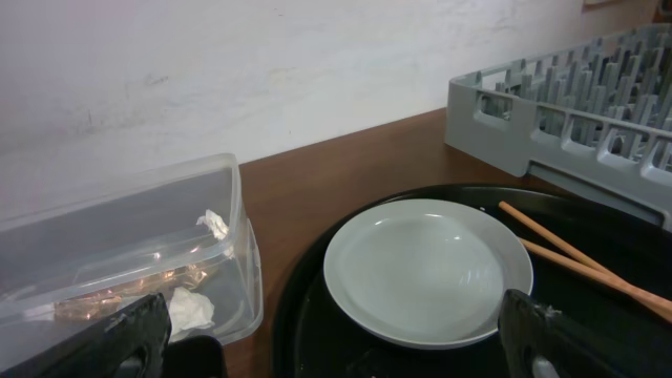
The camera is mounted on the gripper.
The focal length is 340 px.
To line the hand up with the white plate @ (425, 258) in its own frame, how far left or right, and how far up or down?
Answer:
9.0 centimetres to the right; 14.3 centimetres down.
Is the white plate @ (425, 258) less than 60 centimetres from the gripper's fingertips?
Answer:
Yes.
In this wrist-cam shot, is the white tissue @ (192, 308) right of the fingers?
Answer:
No.
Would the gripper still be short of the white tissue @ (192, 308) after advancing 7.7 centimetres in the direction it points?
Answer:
Yes.
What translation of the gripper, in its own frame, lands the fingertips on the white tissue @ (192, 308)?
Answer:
12.2 centimetres to the left; 14.5 centimetres down; 14.4 centimetres forward.
